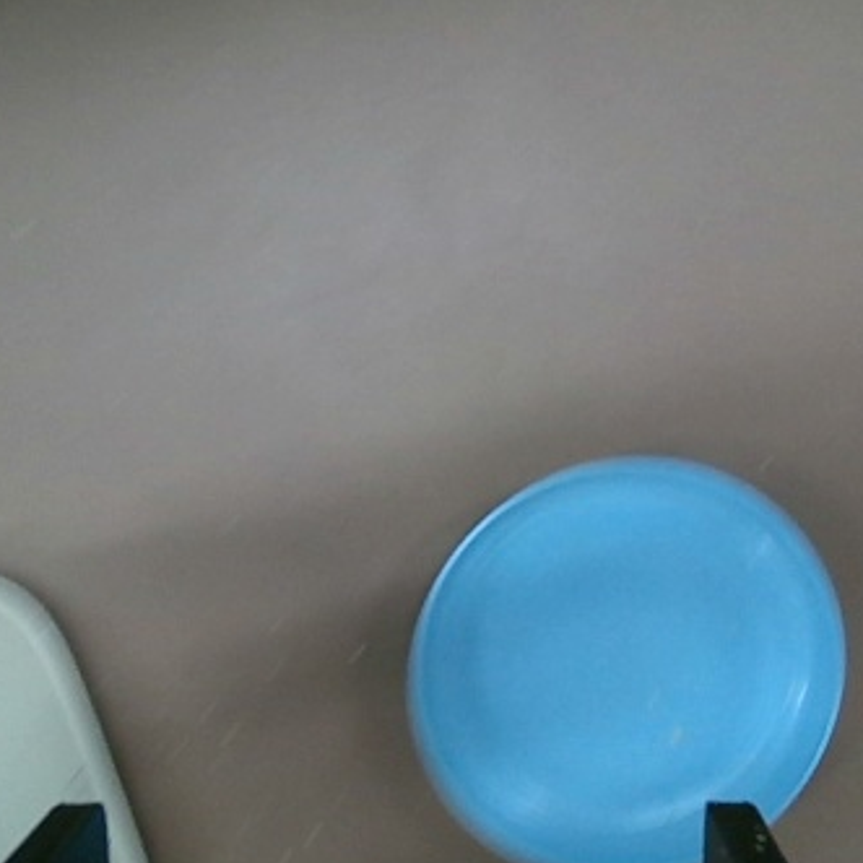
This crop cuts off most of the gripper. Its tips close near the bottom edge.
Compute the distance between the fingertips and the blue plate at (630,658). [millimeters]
~326mm.

